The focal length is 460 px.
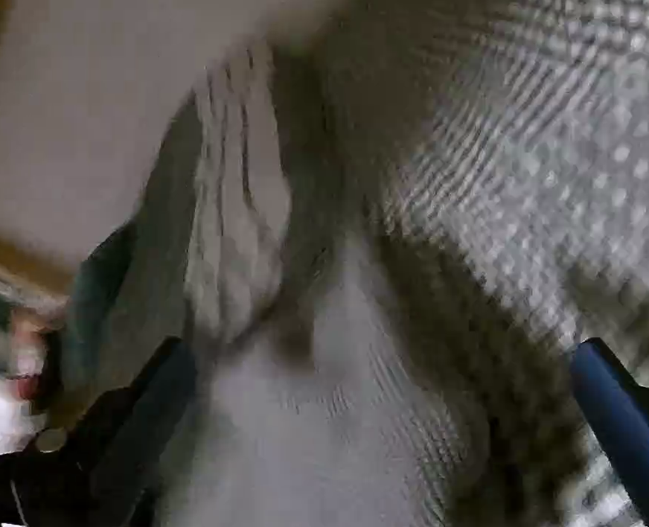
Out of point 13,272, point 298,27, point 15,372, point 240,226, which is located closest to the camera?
point 240,226

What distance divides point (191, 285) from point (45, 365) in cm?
121.5

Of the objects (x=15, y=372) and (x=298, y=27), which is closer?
(x=298, y=27)

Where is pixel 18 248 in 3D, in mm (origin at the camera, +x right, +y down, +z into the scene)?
(-1119, -26, 1410)

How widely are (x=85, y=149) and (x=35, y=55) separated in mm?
321

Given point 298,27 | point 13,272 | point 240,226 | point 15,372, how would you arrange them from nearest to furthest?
point 240,226 < point 298,27 < point 13,272 < point 15,372

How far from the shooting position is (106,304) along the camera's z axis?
42.23 inches

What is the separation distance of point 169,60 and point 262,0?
0.283m

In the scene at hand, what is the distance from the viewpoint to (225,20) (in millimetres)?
996

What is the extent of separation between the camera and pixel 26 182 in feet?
4.094

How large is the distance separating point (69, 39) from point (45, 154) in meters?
0.368

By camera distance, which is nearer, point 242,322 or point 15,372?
point 242,322

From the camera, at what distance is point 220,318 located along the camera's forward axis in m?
0.519

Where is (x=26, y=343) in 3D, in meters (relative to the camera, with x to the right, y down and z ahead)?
(-1.290, 0.367, 1.668)

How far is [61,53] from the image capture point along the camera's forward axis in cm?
100.4

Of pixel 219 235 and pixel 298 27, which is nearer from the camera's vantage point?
pixel 219 235

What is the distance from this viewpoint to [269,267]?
19.11 inches

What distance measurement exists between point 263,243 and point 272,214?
0.107 feet

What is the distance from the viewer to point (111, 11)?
0.952 meters

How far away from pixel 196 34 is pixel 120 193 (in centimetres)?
53.9

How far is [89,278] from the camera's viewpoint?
3.452 ft

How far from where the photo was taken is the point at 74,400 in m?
1.262

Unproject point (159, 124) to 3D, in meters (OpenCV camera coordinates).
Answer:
(-0.457, -0.364, 1.164)
